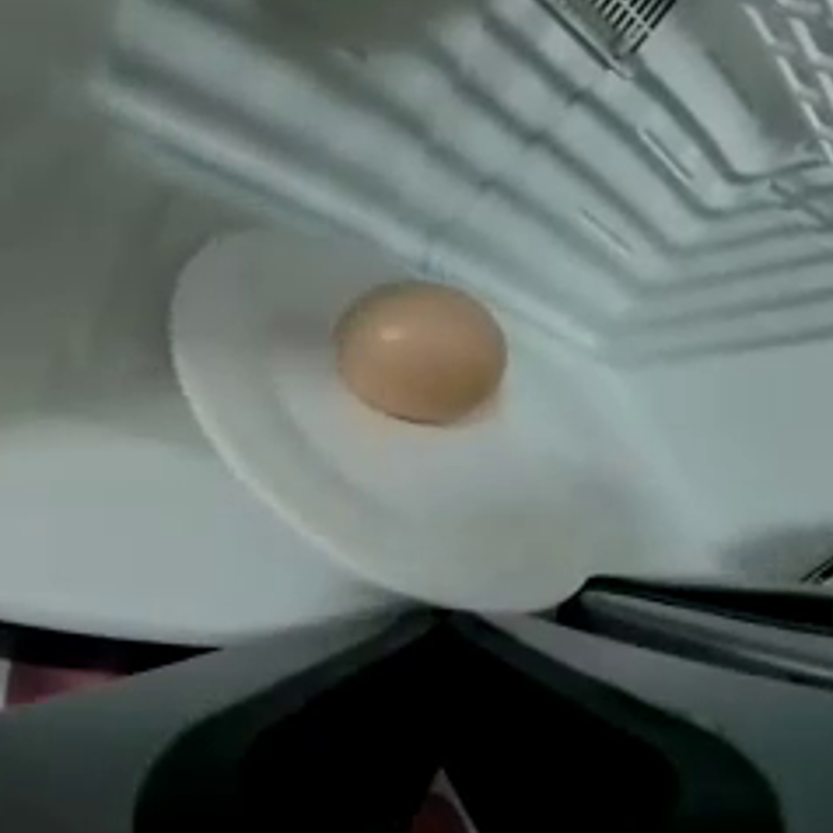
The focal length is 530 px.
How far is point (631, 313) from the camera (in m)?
0.356
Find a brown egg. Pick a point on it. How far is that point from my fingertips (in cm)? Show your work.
Where the fingertips would meet: pixel (475, 604), depth ~ 11.0 cm
Brown egg: pixel (421, 351), depth ~ 14.1 cm
Forward = object depth - fingertip depth = 14.1 - 11.0 = 3.1 cm
Right of the fingertips ~ -1.3 cm
Down from the fingertips ~ -5.6 cm
Distance = sqrt(forward**2 + right**2 + down**2) = sqrt(3.1**2 + (-1.3)**2 + (-5.6)**2) = 6.5 cm
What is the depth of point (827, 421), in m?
0.244
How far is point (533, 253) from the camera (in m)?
0.309
